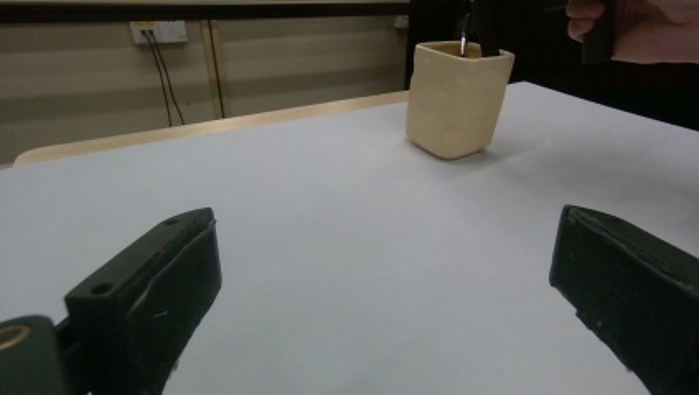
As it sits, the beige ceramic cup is 107 millimetres tall.
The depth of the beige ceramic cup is 354 millimetres.
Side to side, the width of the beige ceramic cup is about 94 millimetres.
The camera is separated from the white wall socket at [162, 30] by 1238 millimetres.
